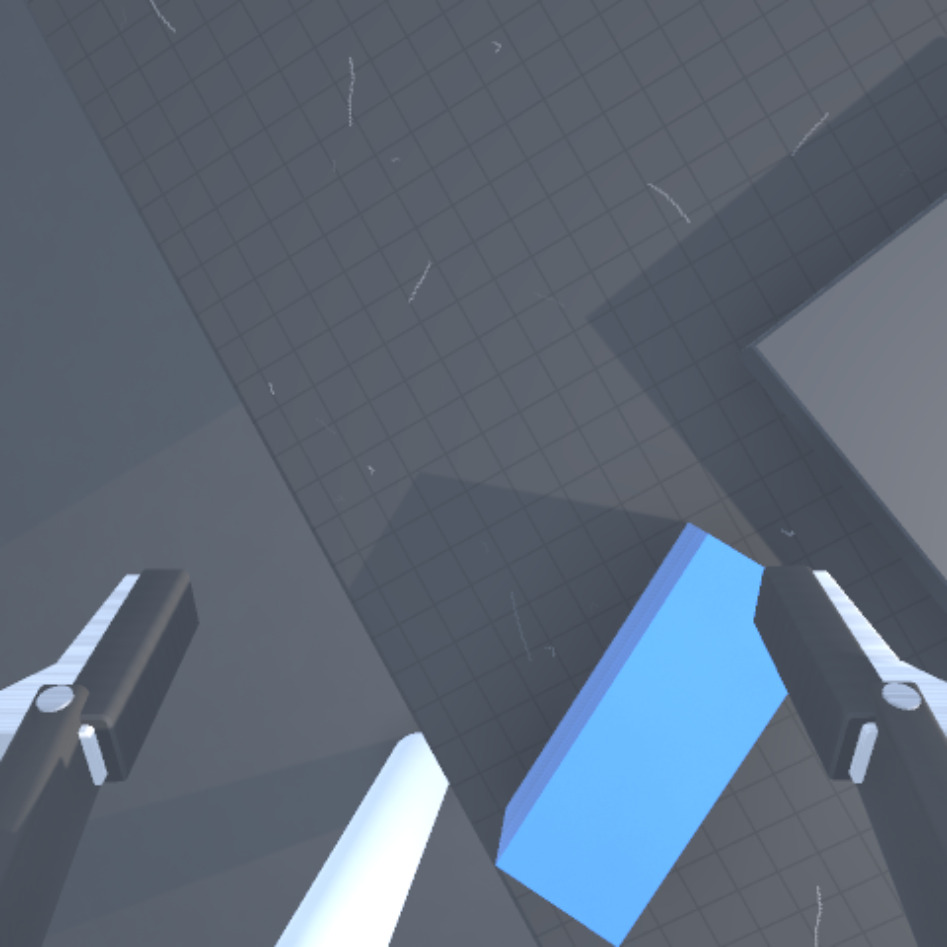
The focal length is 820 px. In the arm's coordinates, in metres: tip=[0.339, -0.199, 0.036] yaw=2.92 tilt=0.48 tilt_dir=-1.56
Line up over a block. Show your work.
Block: at (646, 740)
Going straight down, the gripper lands at: (513, 538)
Offset right in the picture ≈ 0.035 m
Offset up in the picture ≈ -0.046 m
Picture right, in the arm's axes = (cos(yaw), sin(yaw)) = (cos(2.92), sin(2.92)) = (-0.976, 0.220)
Picture up, in the arm's axes = (-sin(yaw), cos(yaw)) = (-0.220, -0.976)
Move = offset right · picture right + offset up · picture up = 0.035 · (-0.976, 0.220) + (-0.046) · (-0.220, -0.976) = (-0.024, 0.053) m
Target = tip + move = (0.339, -0.199) + (-0.024, 0.053) = (0.315, -0.146) m
Distance to move = √((-0.024)² + 0.053²) = 0.058 m
Already lined up (within 0.02 m)? 0.058 ≥ 0.02, so no
